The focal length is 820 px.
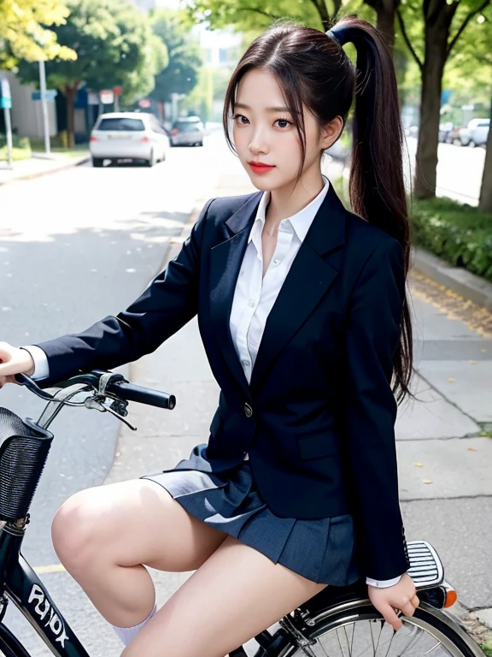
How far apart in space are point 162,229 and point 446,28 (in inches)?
208

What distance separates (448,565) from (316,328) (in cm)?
189

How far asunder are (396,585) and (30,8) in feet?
68.6

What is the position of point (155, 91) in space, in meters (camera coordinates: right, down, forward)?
(-5.56, -14.57, 50.41)

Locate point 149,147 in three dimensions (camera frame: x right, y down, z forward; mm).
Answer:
(-2822, -5259, 23781)

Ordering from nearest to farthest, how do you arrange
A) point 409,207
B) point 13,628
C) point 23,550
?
point 409,207, point 13,628, point 23,550

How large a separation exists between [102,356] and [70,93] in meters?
39.5

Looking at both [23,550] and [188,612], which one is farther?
[23,550]

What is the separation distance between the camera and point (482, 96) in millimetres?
68688

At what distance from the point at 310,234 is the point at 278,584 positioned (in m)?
0.72

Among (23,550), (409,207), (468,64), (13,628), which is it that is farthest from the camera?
(468,64)

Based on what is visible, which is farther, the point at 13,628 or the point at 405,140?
the point at 13,628

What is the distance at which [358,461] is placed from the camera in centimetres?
166

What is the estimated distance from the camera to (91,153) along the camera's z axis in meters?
24.9

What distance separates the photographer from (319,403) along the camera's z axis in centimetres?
172

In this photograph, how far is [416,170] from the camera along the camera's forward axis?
207cm

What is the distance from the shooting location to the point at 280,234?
1.78 m

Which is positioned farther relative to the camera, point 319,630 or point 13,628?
point 13,628

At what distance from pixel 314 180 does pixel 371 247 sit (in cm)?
22

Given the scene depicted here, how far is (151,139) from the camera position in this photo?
2400cm

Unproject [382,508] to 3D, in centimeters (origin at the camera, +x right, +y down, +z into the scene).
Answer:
(28, 37, 166)

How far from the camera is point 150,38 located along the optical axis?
140 feet

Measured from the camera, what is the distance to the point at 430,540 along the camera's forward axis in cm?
337
